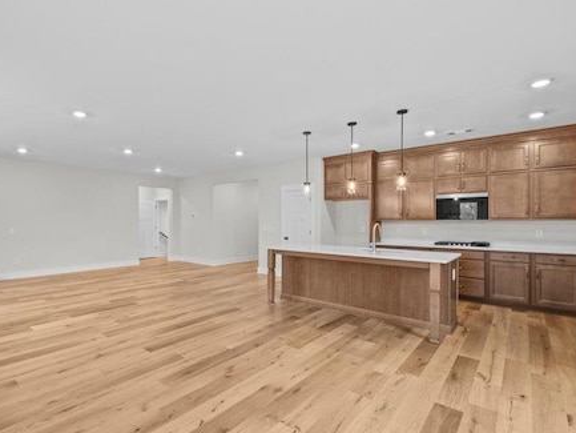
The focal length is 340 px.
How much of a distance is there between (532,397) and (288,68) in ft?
10.3

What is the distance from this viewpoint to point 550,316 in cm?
487

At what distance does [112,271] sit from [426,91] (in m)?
7.59

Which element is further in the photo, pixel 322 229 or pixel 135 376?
pixel 322 229

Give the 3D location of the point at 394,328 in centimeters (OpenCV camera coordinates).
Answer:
(121, 132, 409)

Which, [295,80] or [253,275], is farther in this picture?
[253,275]

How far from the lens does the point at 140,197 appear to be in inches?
419

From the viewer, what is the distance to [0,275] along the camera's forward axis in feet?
20.8

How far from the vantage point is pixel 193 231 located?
31.8ft

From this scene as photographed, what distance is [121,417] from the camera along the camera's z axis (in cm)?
202

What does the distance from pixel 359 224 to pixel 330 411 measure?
5.20 metres

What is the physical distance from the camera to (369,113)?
4320 millimetres

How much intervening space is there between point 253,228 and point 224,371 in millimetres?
7891

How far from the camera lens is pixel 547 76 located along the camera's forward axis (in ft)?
11.2

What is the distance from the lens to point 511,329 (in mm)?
4222

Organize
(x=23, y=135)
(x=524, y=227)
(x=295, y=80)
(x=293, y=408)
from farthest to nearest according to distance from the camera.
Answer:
(x=524, y=227) > (x=23, y=135) > (x=295, y=80) > (x=293, y=408)

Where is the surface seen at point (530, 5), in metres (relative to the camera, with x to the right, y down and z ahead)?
(1.46, -1.29, 2.32)

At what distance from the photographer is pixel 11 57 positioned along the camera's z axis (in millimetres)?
2509

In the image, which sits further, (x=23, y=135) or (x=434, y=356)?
(x=23, y=135)

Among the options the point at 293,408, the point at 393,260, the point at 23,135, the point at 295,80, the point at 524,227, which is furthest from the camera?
the point at 524,227

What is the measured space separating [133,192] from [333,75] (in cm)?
749

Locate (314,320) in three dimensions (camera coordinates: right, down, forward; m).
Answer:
(0.30, 1.32, 4.28)

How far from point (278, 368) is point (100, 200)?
739 cm
